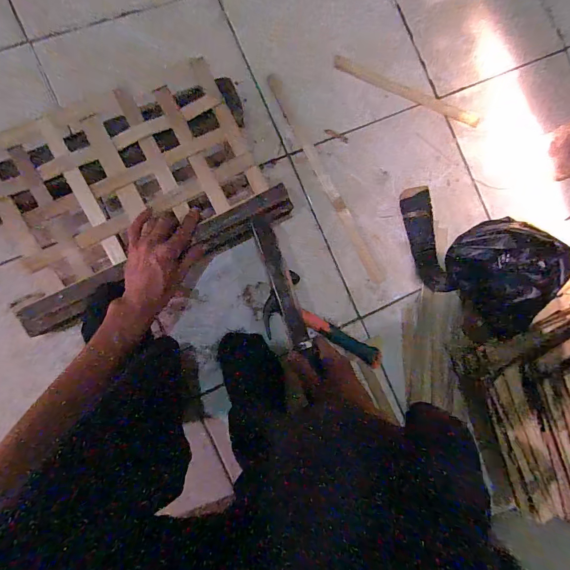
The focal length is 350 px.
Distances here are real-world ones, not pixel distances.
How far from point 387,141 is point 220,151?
29.2 centimetres

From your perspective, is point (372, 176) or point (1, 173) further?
point (372, 176)

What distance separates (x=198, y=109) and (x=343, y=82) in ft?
0.842

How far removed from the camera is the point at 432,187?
605mm

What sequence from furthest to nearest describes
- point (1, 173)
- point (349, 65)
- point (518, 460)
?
point (349, 65) > point (518, 460) > point (1, 173)

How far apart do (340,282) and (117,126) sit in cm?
40.5

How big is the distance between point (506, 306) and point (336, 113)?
416 mm

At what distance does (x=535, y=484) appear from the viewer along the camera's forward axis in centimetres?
49.6

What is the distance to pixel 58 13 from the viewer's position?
0.518 metres

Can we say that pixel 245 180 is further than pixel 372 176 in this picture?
No

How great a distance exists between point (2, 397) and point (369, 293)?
56.5 centimetres

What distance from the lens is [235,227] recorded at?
1.679 feet

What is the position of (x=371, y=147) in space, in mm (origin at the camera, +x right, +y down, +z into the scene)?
(147, -234, 590)

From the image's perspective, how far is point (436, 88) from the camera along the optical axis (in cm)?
61.6

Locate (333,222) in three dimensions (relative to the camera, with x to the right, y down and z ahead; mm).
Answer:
(81, -104, 577)

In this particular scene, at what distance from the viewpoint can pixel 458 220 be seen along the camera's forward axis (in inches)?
23.72

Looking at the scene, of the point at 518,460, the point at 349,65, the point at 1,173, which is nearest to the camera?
the point at 1,173

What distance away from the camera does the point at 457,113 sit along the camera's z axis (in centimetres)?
60.7

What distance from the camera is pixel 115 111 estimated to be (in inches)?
19.11

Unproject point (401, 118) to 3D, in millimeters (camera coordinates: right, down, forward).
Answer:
(204, -293, 606)

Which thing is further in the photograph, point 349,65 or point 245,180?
point 349,65

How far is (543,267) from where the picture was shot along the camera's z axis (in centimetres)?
52.3

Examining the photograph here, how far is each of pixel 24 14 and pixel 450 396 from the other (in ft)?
2.813
